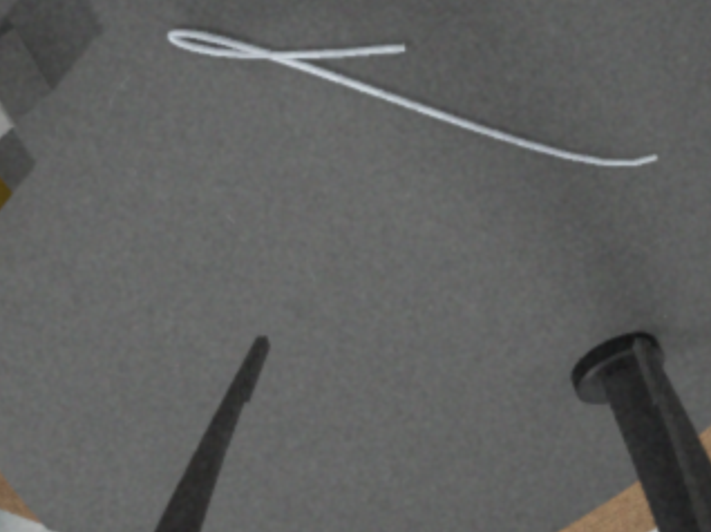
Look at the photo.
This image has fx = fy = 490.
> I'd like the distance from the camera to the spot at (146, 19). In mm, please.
203 mm
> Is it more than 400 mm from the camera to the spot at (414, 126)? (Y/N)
N
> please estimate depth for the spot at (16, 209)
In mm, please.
278 mm
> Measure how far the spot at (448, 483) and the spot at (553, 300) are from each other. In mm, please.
340 mm
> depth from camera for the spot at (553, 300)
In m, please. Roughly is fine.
0.34 m
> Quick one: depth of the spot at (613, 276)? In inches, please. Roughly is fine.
13 in
